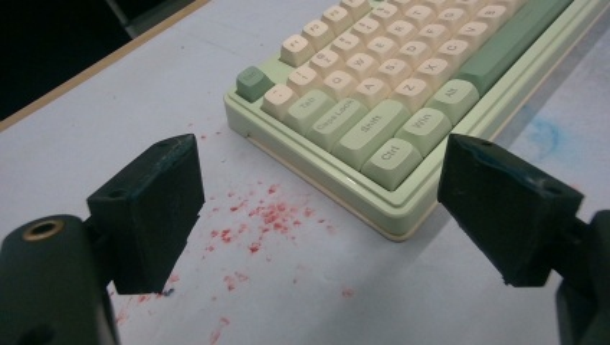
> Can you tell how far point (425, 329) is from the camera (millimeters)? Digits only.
117
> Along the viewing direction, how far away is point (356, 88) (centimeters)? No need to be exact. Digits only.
17
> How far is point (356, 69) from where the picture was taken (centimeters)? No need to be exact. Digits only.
18
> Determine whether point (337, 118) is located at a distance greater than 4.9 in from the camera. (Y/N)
Y
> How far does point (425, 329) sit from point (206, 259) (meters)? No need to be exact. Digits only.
0.11
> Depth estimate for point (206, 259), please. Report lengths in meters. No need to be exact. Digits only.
0.16
